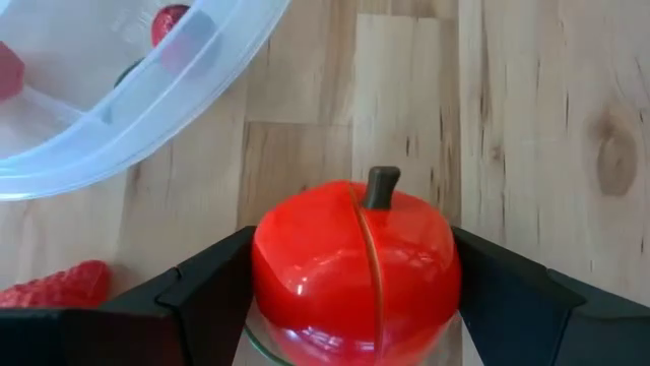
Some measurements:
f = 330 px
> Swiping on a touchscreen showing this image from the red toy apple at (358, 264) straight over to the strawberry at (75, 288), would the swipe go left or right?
Left
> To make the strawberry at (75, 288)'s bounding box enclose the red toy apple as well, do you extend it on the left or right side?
Right
